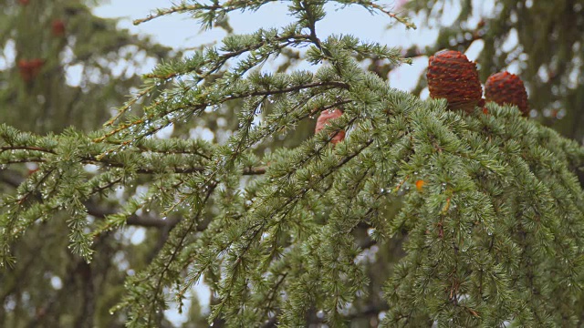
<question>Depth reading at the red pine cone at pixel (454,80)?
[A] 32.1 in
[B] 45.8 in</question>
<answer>[B]</answer>
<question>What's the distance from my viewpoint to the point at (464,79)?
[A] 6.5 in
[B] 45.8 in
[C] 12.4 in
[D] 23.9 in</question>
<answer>[B]</answer>
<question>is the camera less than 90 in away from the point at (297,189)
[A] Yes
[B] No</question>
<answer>[A]</answer>
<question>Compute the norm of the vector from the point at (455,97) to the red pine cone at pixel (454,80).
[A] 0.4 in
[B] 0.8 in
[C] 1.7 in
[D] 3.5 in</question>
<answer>[B]</answer>
